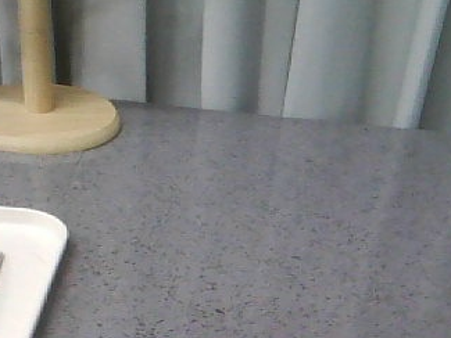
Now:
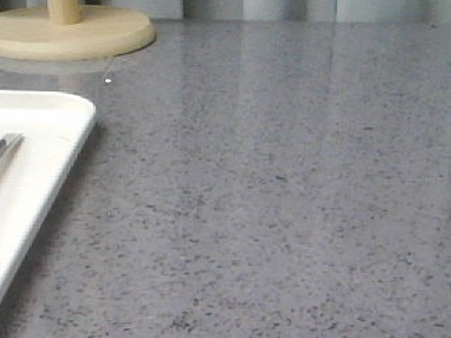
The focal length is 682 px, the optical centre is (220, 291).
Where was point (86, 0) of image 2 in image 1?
[58, 79]
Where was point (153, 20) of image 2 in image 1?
[119, 105]
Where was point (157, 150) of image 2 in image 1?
[118, 273]
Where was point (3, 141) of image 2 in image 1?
out of view
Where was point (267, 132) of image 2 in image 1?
[212, 256]
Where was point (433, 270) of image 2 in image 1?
out of view
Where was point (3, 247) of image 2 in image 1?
out of view
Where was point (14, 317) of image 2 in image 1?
out of view
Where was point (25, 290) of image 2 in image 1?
out of view
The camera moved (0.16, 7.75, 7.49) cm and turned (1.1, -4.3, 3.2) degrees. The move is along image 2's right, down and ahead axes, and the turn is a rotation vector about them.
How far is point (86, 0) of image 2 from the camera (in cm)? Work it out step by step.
In image 1: (58, 79)
Lens distortion: small
Without the rotation = (58, 79) rotated by (-1.1, 4.3, -3.2) degrees = (101, 104)
Shift in y = 104 - 0 = 104 px
Pixels from centre = 104 - 291 = -187 px
Depth = (focal length × move down - pixels from centre × move ahead) / shift = (682 × 7.75 - (-187) × 7.49) / 104 = (5285.5 - (-1400.63)) / 104 = 6686.13 / 104 = 64.3 cm
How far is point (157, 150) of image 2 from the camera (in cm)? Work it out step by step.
In image 1: (118, 273)
Lens distortion: small
Without the rotation = (118, 273) rotated by (-1.1, 4.3, -3.2) degrees = (169, 290)
Shift in y = 290 - 150 = 140 px
Pixels from centre = 290 - 291 = -1 px
Depth = (focal length × move down - pixels from centre × move ahead) / shift = (682 × 7.75 - (-1) × 7.49) / 140 = (5285.5 - (-7.49)) / 140 = 5292.99 / 140 = 37.8 cm
